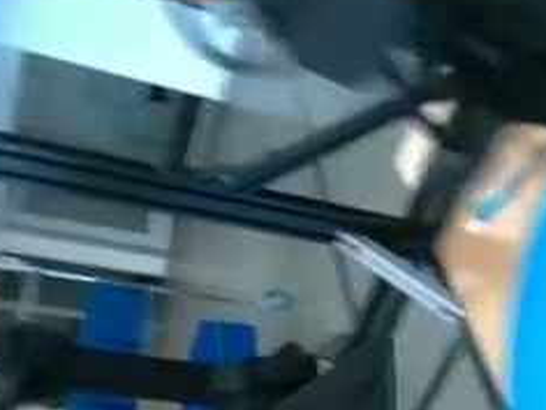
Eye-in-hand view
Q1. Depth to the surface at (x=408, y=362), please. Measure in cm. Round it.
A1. It's about 241 centimetres away.

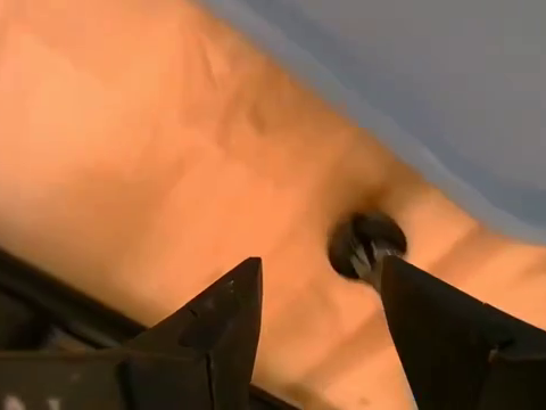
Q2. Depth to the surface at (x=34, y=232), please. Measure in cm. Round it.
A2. It's about 20 centimetres away.

